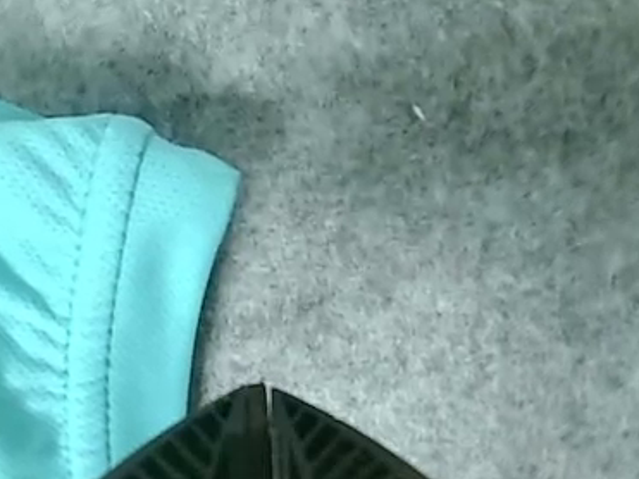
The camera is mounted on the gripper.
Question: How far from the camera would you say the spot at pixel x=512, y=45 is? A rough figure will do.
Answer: 160 mm

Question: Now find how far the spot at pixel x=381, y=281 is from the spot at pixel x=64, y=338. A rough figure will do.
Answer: 67 mm

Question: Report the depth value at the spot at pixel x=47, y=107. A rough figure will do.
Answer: 168 mm

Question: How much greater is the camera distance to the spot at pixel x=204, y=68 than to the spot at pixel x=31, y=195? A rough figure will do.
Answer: 31 mm

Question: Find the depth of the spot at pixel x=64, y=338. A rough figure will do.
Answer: 141 mm

